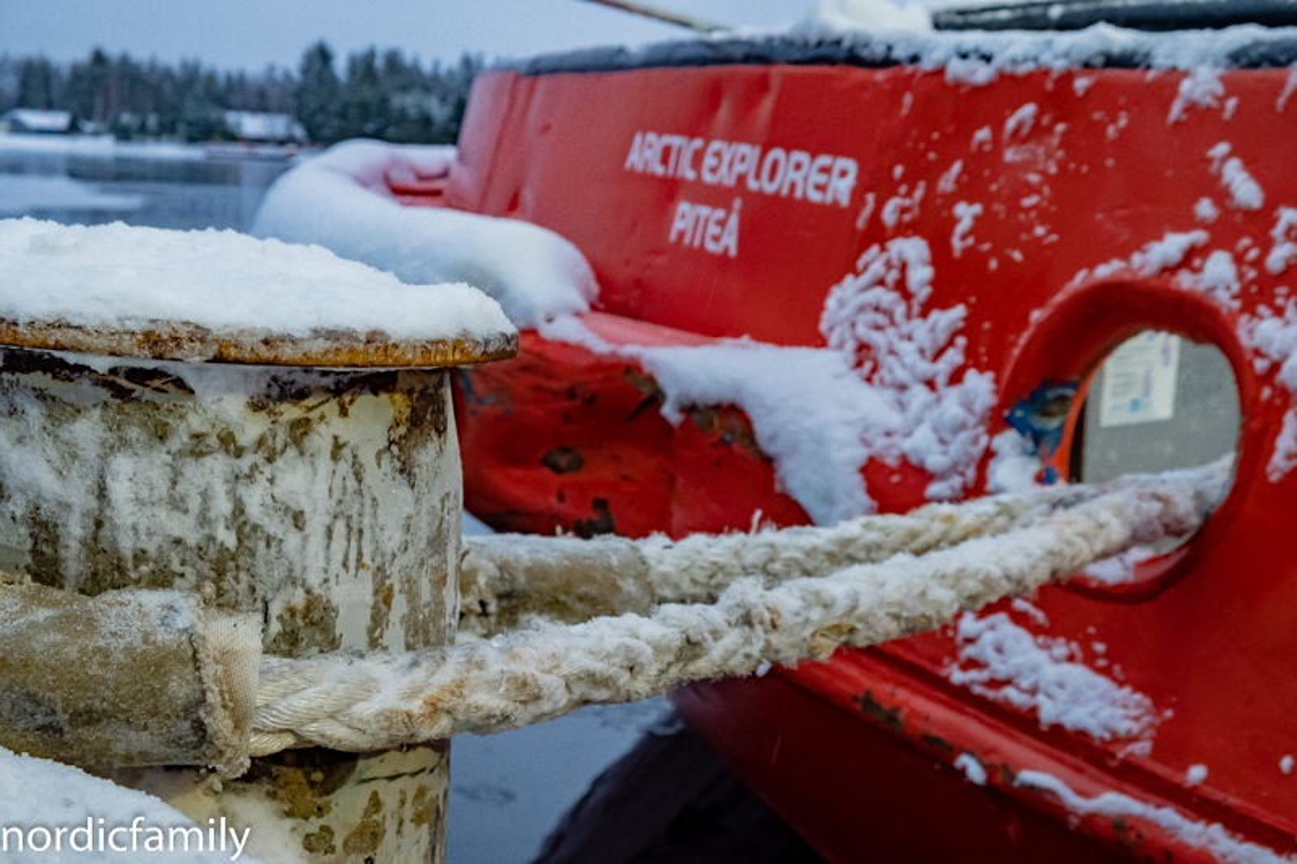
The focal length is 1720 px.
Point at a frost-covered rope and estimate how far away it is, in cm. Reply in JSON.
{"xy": [697, 636], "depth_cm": 183.8}
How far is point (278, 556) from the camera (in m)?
1.733
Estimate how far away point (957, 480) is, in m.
2.513
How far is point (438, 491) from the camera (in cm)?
183.1
